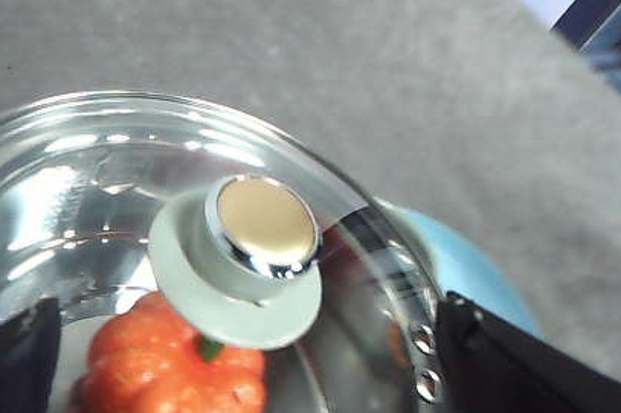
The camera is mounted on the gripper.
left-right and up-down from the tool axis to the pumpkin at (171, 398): left by 3.3 centimetres, down by 11.3 centimetres
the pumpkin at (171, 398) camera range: 28.5 centimetres
